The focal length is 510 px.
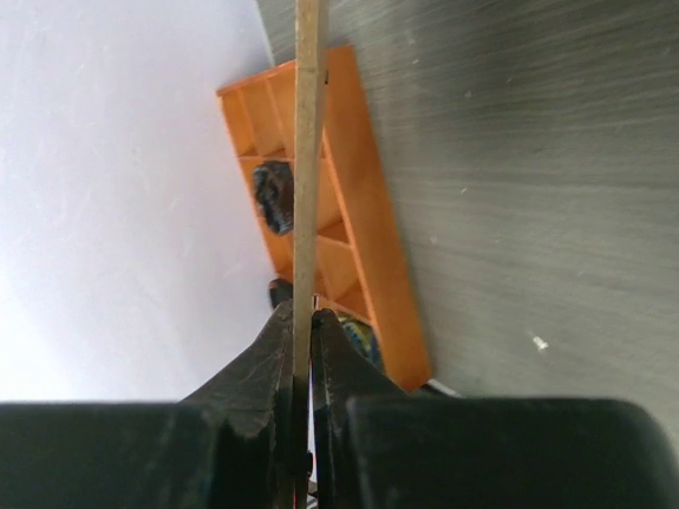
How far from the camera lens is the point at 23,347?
0.574 meters

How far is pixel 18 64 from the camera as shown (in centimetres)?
52.6

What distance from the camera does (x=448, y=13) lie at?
335 mm

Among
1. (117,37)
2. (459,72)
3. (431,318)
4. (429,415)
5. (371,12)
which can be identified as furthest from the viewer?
(117,37)

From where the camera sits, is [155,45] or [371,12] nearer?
[371,12]

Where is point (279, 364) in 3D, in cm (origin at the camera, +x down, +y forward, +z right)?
(2.1, 9.8, -1.2)

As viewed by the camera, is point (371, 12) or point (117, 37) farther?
point (117, 37)

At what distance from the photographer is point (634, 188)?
0.275 m

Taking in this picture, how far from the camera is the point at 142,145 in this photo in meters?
0.603

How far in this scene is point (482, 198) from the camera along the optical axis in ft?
1.236

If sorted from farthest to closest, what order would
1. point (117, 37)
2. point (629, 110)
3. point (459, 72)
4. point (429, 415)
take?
point (117, 37) → point (459, 72) → point (629, 110) → point (429, 415)

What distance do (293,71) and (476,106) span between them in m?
0.192

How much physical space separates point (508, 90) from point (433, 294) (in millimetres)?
214

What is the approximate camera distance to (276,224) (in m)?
0.565

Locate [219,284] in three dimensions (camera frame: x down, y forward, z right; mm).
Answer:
(40, 682, -163)

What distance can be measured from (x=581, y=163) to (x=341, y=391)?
26.3 centimetres

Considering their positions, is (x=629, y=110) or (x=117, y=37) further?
(x=117, y=37)

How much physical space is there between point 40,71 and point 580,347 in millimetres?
584

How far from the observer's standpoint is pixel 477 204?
384 mm

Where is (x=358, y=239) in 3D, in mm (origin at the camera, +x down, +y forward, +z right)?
(-14, 472, 17)

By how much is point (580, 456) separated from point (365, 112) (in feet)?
1.459

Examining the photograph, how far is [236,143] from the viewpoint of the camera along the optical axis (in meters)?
0.649

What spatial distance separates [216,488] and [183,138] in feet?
2.103
